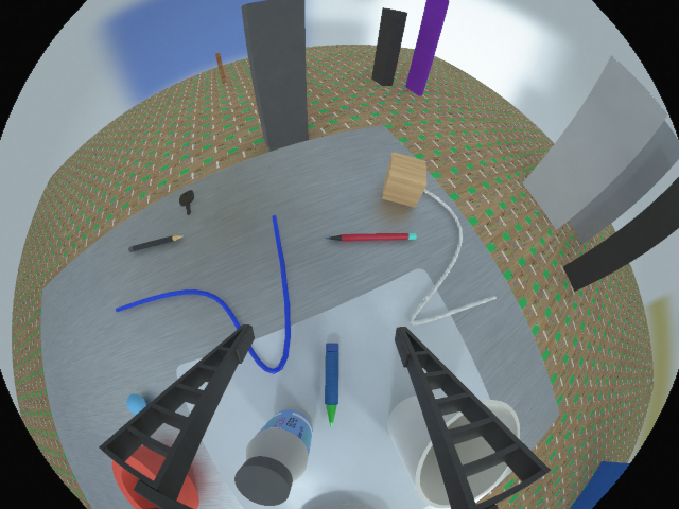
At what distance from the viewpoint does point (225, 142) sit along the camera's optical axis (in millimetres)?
1425

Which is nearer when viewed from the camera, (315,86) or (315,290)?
(315,290)

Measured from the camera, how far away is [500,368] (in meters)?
0.206

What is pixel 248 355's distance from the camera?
0.673ft

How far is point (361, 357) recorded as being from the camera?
0.212 meters

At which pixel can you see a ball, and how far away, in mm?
(137, 402), 142 mm

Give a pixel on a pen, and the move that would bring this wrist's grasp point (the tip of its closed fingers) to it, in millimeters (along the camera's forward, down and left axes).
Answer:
(373, 237), offset (134, -71, -52)

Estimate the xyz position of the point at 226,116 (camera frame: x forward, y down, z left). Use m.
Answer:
(1.611, -1.289, 1.052)

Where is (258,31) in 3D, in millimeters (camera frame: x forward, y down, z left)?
(608, -1035, 376)

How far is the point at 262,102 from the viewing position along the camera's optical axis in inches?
38.79

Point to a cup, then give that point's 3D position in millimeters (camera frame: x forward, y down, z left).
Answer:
(419,443), at (96, 116, -49)

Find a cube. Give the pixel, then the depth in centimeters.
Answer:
[404,179], 25.7 centimeters

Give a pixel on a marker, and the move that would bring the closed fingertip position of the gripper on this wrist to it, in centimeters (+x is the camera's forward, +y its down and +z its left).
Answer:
(331, 380), offset (5.9, 7.0, -0.3)

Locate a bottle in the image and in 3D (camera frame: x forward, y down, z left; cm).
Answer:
[276, 457], at (8.6, 11.6, 3.6)

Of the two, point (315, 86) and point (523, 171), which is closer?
point (523, 171)

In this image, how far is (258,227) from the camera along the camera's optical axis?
0.889 feet

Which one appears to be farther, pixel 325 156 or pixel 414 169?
pixel 325 156

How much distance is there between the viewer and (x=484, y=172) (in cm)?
145.5

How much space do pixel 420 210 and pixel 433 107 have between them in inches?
91.96

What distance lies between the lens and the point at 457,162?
146.1 cm

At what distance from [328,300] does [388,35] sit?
260.8 cm

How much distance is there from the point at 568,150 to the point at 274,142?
2.190 m

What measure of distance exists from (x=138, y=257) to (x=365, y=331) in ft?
1.119
